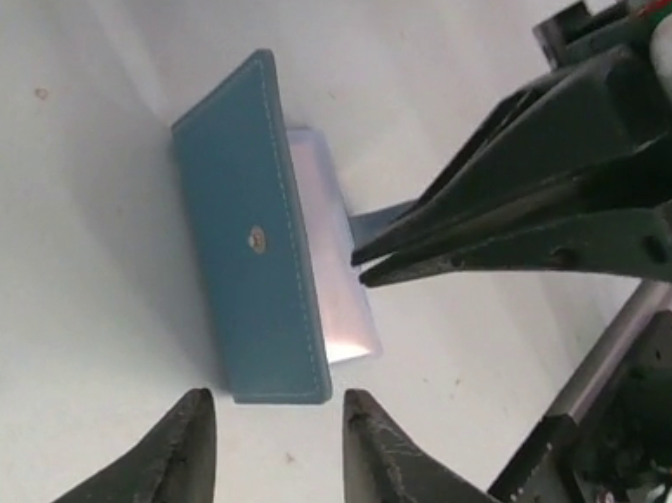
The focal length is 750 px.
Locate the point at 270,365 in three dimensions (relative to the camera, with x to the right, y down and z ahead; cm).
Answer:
(-2.2, 3.8, 24.3)

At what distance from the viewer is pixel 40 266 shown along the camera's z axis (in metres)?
0.234

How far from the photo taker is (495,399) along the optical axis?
395 millimetres

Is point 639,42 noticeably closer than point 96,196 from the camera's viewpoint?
Yes

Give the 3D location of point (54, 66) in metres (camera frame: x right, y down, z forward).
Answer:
(-0.097, -0.063, 0.255)

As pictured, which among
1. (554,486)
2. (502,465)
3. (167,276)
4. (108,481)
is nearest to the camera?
(108,481)

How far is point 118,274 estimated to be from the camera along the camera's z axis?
9.98 inches

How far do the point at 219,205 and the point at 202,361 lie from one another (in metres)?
0.059

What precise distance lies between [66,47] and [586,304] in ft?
1.170

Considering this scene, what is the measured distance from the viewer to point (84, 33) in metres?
0.267

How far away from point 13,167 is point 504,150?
5.96 inches

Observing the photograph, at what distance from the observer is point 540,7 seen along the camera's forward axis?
53.2 cm

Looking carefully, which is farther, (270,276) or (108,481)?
(270,276)

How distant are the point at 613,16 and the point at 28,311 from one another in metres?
0.187

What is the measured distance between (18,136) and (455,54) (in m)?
0.274

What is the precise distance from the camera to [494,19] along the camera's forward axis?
481 millimetres

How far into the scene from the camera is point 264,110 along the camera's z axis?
224mm

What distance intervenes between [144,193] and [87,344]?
0.061 meters

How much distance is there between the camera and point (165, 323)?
0.263m

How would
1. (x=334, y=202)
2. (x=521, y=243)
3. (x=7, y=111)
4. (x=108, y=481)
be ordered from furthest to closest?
(x=334, y=202)
(x=7, y=111)
(x=521, y=243)
(x=108, y=481)

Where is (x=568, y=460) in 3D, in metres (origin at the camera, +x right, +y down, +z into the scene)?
(0.130, 0.118, 0.419)

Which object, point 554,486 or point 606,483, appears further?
point 606,483

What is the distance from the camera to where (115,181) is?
0.262 meters
